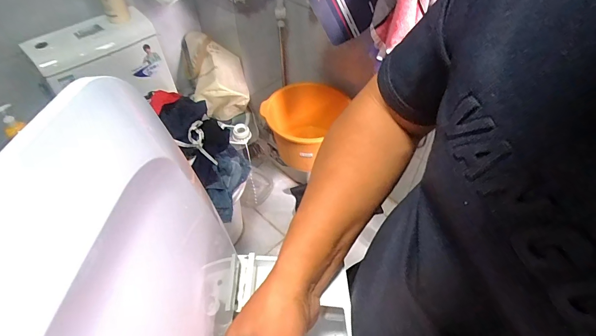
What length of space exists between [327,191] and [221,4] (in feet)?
2.907

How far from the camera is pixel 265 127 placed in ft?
4.617

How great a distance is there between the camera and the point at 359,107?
36.4 cm

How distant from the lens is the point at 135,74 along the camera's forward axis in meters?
1.012

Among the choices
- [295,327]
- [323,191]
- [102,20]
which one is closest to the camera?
[295,327]

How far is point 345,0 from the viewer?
80.5 cm

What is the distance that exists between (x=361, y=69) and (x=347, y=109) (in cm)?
83.8

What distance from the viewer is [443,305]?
235mm

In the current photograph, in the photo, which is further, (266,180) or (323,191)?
(266,180)

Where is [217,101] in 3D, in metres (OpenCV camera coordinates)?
(-0.298, -0.245, 1.233)

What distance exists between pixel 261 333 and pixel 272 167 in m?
1.224

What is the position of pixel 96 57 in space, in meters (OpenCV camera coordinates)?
(-0.520, -0.284, 0.865)

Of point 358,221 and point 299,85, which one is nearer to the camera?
point 358,221

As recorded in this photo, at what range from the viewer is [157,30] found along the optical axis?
1.096m

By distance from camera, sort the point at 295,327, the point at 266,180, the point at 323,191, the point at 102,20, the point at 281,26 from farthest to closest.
the point at 266,180
the point at 281,26
the point at 102,20
the point at 323,191
the point at 295,327

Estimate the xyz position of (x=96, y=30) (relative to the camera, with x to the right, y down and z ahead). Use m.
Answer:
(-0.538, -0.367, 0.895)

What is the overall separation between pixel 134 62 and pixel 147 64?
0.163 feet

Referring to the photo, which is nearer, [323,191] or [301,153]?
[323,191]

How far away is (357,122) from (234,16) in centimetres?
86.4

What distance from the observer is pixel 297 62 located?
1258mm

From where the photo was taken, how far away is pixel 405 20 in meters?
0.721

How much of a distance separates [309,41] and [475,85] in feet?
3.396

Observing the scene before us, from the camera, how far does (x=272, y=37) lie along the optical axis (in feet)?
3.941
